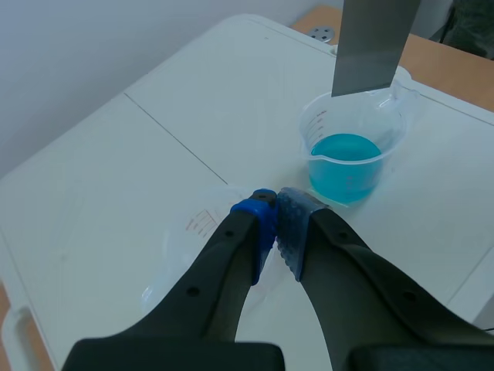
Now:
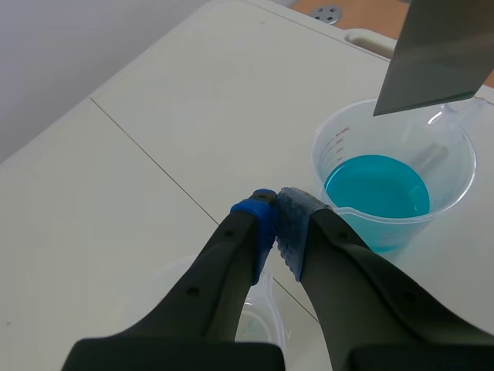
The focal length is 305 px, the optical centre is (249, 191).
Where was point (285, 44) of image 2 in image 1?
[283, 55]
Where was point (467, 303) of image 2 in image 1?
[407, 234]
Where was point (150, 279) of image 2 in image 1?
[175, 225]
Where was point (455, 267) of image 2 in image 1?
[401, 211]
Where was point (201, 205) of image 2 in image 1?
[215, 172]
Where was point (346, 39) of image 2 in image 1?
[332, 52]
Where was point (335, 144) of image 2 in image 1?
[317, 123]
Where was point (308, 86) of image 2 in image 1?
[301, 87]
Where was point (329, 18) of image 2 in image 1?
[324, 37]
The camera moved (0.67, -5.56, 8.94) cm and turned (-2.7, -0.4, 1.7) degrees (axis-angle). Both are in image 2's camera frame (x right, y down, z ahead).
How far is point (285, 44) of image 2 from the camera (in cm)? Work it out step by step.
Match in image 1: (283, 55)
Lens distortion: small
Without the rotation = (283, 55) rotated by (2.7, 0.4, -1.7) degrees = (282, 36)
Parallax in y = 36 − 44 = -8 px, too small to triangulate
Estimated depth ≈ 39.2 cm
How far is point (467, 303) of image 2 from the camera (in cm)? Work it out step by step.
Match in image 1: (407, 234)
Lens distortion: small
Without the rotation = (407, 234) rotated by (2.7, 0.4, -1.7) degrees = (410, 215)
Parallax in y = 215 − 303 = -88 px
Pixels from centre = 215 − 191 = 24 px
Depth = (focal length × move down − pixels from centre × move ahead) / parallax = (305 × (-5.56) − 24 × 8.94) / (-88) = (-1695.8 − 214.56) / (-88) = -1910.36 / (-88) = 21.7 cm
